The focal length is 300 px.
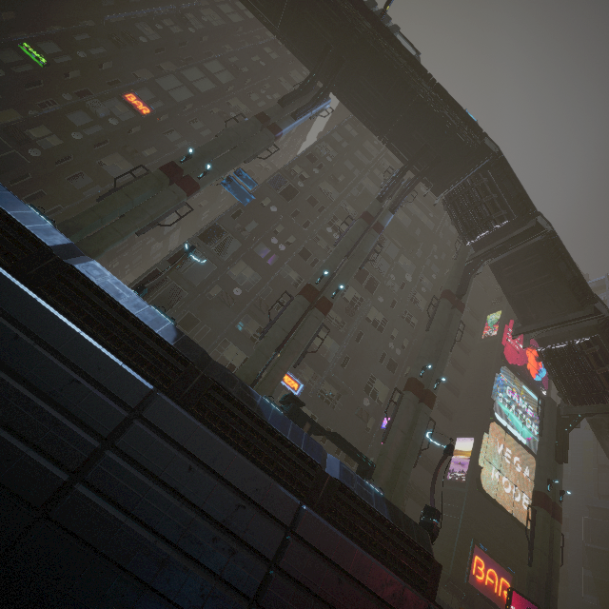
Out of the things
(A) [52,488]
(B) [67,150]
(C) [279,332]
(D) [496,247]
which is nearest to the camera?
(A) [52,488]

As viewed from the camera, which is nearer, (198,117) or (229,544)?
(229,544)

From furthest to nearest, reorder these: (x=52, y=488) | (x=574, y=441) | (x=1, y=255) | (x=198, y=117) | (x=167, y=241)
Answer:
(x=574, y=441)
(x=167, y=241)
(x=198, y=117)
(x=1, y=255)
(x=52, y=488)

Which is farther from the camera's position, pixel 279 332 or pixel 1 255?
pixel 279 332

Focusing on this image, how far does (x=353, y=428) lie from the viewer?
79.5ft

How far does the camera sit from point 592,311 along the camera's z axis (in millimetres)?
20969

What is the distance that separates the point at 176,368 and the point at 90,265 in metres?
4.72

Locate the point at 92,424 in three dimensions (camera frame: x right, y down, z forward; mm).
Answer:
(-5796, 3295, 8336)

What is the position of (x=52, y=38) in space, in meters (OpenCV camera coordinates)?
(-19.27, -20.36, 23.31)

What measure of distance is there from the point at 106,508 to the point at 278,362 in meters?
9.31

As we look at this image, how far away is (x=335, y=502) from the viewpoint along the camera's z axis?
11.0 m

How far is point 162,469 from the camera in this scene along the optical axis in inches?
341

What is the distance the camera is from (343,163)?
3619 centimetres

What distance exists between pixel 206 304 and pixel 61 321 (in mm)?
13737

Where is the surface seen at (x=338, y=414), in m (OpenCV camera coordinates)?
(2.67, 8.70, 24.09)

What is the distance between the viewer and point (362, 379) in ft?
86.2

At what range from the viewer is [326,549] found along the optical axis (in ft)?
32.2

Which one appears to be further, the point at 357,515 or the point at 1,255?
the point at 357,515

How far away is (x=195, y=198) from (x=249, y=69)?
1471 cm

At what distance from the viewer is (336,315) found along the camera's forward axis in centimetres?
2873

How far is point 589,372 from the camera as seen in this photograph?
21.2m

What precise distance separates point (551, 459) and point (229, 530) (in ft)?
84.2

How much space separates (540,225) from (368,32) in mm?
18923
